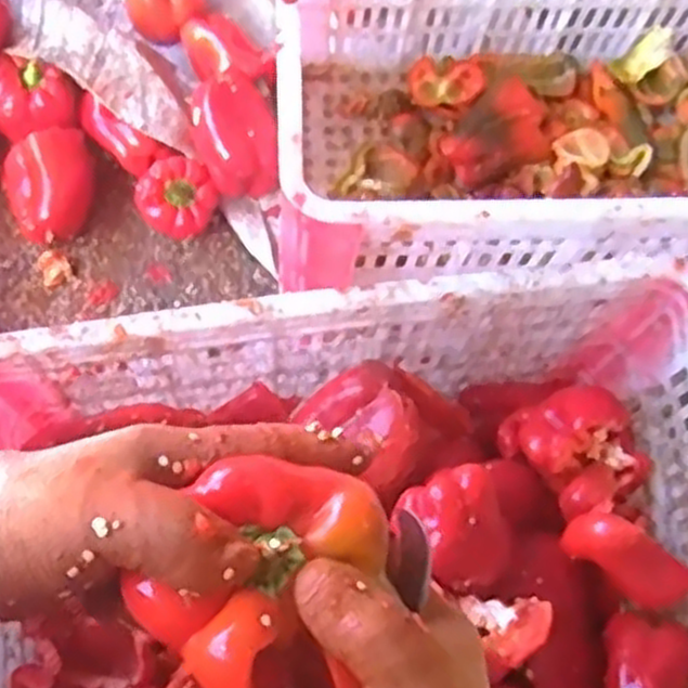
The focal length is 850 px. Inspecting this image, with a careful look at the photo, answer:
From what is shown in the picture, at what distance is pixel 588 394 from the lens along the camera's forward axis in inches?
25.94

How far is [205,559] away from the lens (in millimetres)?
282

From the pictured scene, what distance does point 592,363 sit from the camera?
728mm

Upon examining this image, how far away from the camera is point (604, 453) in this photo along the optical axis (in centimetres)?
65.8

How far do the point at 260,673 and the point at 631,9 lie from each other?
800mm

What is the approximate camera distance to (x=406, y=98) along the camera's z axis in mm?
939

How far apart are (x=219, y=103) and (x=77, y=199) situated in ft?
0.547

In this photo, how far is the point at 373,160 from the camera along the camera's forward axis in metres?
0.895

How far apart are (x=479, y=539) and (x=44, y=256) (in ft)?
1.738

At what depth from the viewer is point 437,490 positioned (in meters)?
0.571

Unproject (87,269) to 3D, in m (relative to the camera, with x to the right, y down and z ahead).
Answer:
(-0.263, -0.074, 0.859)

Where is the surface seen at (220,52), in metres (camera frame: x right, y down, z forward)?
(-0.128, -0.292, 0.879)

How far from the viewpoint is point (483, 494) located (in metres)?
0.576

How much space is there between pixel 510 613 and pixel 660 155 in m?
0.564

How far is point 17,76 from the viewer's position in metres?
0.837

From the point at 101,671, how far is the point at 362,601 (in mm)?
343

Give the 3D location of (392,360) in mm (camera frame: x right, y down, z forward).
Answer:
(36, 14, 661)

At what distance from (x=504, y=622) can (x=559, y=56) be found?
2.100 feet
